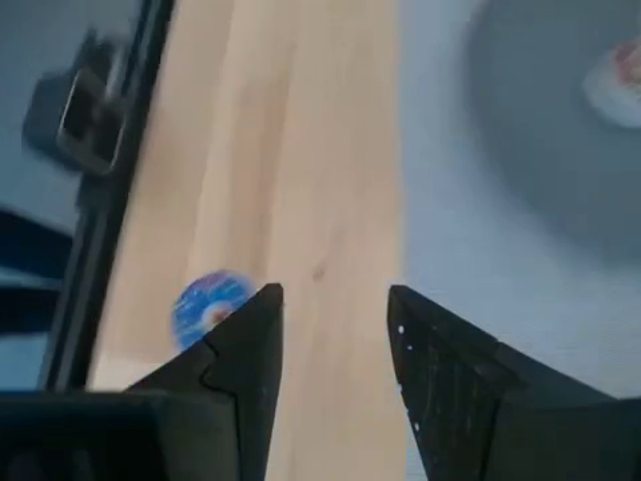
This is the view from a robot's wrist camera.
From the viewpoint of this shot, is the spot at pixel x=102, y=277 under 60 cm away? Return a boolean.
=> True
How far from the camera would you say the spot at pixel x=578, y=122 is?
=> Approximately 23.7 cm
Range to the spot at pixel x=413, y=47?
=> Approximately 27.1 cm
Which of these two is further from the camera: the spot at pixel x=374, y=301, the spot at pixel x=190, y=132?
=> The spot at pixel x=190, y=132
